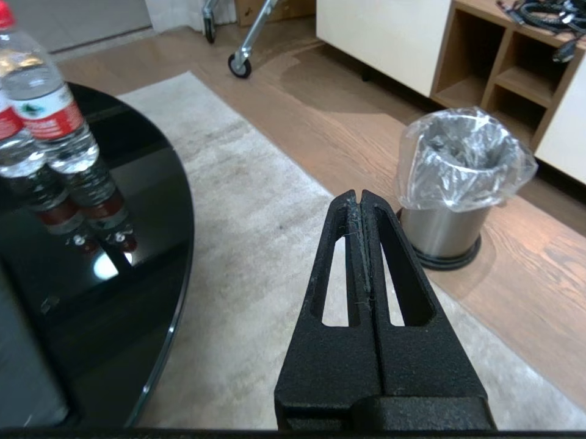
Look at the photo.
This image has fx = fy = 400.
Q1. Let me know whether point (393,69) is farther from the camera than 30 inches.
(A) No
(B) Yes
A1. (B) Yes

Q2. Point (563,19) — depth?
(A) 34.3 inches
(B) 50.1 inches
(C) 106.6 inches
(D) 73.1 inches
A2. (A) 34.3 inches

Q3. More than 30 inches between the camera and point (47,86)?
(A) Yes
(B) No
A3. (B) No

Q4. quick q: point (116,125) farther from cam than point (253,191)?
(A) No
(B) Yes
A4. (A) No

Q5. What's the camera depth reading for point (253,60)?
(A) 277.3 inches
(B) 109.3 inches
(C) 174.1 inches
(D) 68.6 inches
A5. (D) 68.6 inches

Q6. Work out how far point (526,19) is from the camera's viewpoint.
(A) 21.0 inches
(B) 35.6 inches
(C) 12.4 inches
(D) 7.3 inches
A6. (B) 35.6 inches

